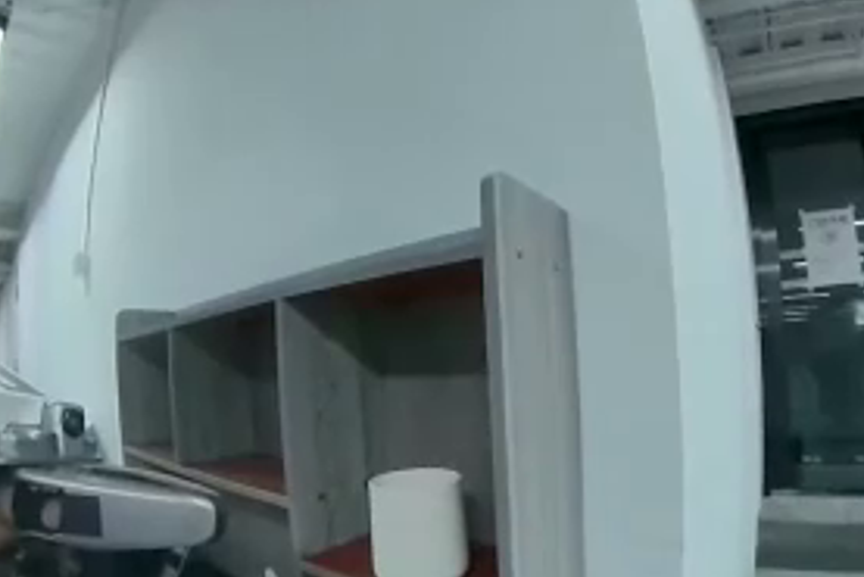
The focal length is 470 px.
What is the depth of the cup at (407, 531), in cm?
42.6
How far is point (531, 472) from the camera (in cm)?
34.1
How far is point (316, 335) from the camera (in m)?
0.484
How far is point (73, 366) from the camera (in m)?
1.628
